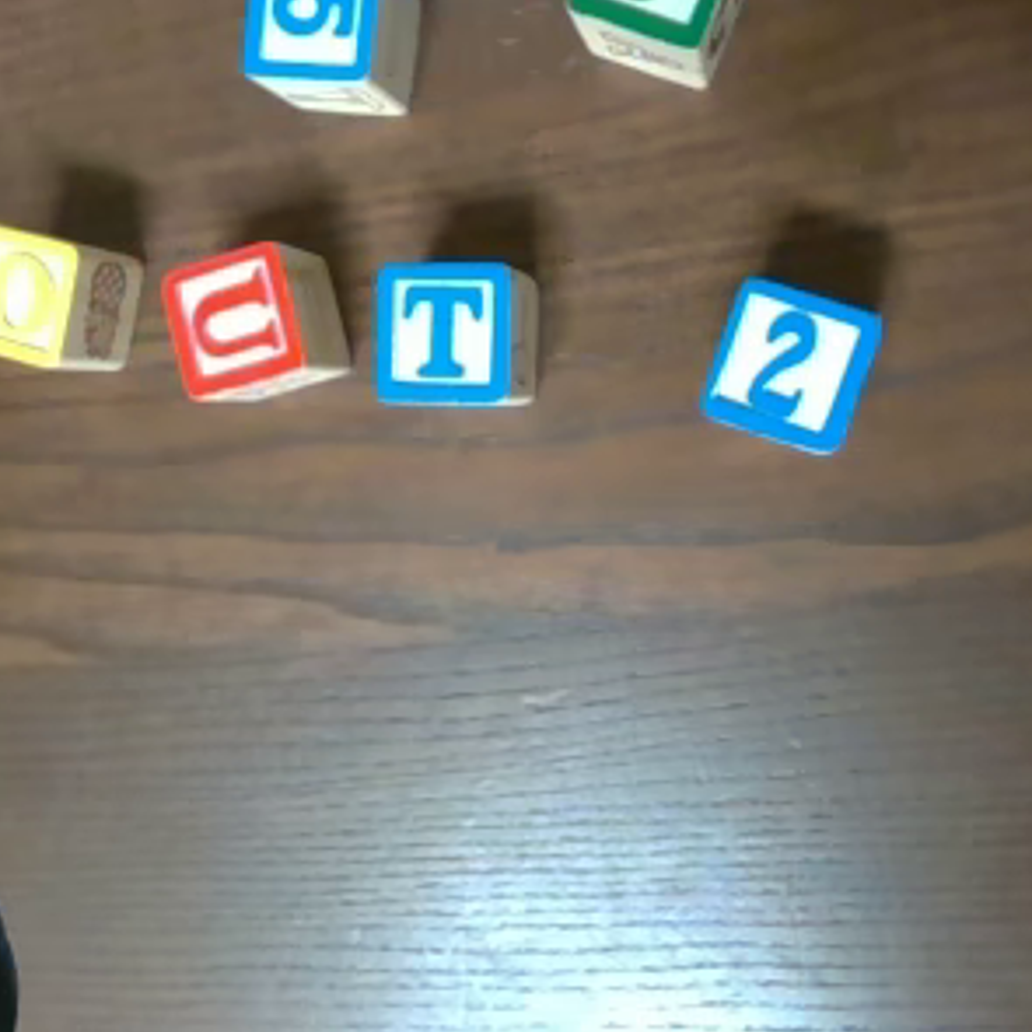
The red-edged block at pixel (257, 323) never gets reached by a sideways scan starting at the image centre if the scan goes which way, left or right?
right

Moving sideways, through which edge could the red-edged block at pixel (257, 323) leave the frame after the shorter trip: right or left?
left

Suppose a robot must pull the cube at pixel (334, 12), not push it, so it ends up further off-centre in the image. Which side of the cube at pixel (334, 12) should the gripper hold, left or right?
left

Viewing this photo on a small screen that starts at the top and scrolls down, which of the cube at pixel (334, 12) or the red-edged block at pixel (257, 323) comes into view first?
the cube

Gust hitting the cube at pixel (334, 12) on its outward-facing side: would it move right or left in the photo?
right

